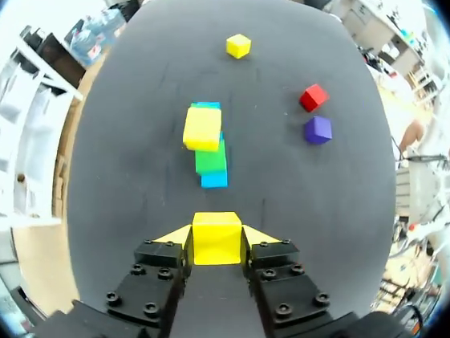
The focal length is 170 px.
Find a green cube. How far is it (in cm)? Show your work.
Position in the image: (209, 161)
Endpoints: (195, 159), (225, 155)
Span in the image = √((225 - 195)² + (159 - 155)²) = 30 px
Real span ≈ 3.0 cm
Depth = focal length · real span / span in the image = 170 · 3.0 / 30 = 17.0 cm
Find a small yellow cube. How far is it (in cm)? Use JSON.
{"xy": [216, 230], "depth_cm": 10.0}
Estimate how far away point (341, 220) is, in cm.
20.4
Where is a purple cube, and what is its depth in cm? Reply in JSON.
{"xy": [318, 128], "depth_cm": 20.1}
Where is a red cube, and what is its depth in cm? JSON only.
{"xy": [314, 95], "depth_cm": 21.0}
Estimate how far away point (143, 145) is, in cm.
23.5
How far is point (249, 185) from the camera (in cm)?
22.0
